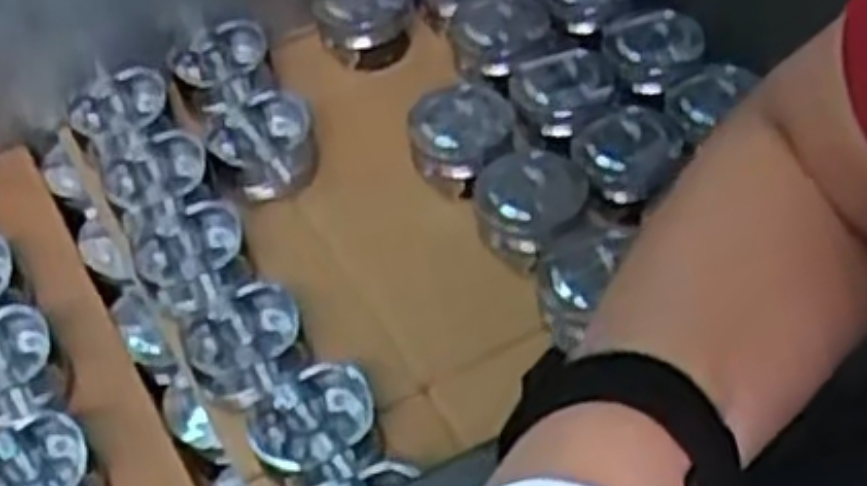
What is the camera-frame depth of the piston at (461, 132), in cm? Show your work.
Edge pixels: (498, 90), (421, 176)
Real span across the line of sight ≈ 9.1 cm
Span in the image = √((498 − 421)² + (176 − 90)²) = 115 px
Focal length ≈ 1300 px
Depth = focal length × real span ÷ span in the image = 1300 × 9.1 ÷ 115 = 102.9 cm
